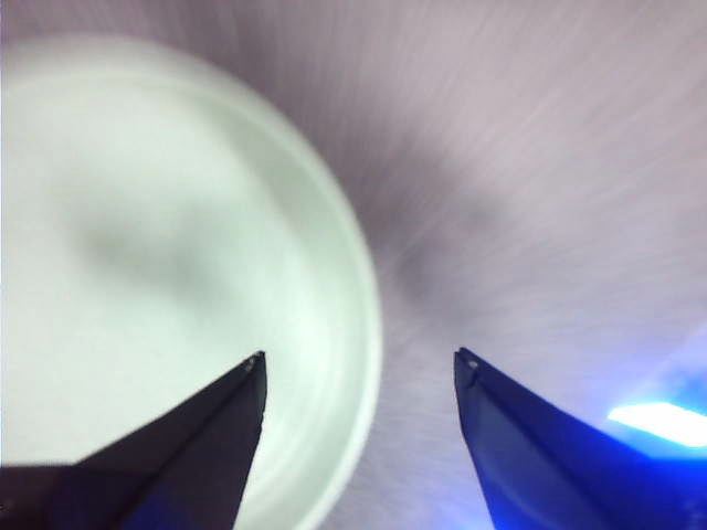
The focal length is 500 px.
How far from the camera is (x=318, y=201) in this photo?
0.177m

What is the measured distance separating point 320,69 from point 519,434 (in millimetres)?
158

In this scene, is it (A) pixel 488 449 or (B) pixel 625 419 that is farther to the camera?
(B) pixel 625 419

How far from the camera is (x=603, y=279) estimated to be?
0.630ft

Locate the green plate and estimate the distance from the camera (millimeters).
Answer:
(166,277), 195 millimeters

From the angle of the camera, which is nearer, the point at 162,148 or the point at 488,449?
the point at 488,449

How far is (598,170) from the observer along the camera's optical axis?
0.622 ft

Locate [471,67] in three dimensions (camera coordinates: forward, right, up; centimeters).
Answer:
(18.9, 4.1, 7.4)

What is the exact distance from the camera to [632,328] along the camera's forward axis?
192 millimetres

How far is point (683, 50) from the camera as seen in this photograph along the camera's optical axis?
18.4 centimetres

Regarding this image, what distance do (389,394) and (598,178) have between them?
0.115m

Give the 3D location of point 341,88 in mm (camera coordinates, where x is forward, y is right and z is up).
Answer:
(192, -8, 68)

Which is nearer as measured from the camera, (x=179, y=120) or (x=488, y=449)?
(x=488, y=449)

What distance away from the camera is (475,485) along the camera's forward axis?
3.24 inches

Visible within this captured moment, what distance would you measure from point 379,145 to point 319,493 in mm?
130

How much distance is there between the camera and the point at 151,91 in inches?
7.10

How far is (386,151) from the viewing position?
0.193 meters

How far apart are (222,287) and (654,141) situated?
172mm
